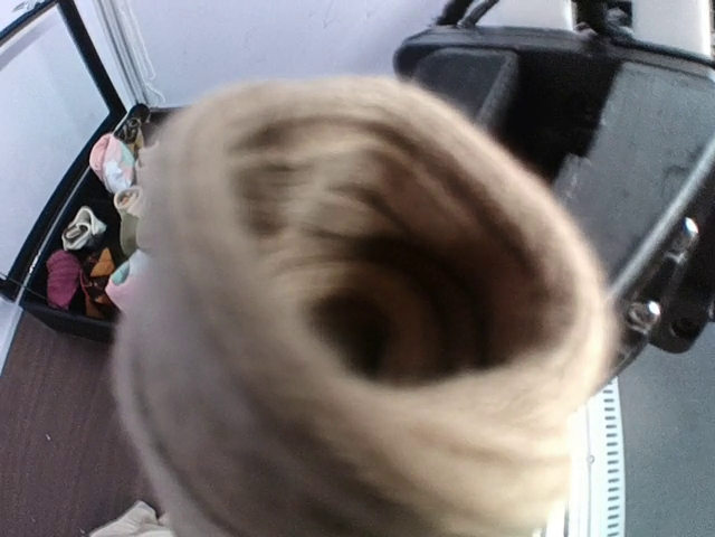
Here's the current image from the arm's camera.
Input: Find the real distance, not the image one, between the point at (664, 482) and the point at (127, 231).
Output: Approximately 71.3cm.
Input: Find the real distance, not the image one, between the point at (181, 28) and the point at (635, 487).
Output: Approximately 100.0cm.
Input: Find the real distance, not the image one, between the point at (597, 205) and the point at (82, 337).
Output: Approximately 53.3cm.
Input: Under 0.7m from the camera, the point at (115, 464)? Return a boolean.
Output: true
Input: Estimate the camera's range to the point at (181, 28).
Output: 53.5cm from the camera.
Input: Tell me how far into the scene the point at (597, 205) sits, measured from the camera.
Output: 4.2cm from the camera.
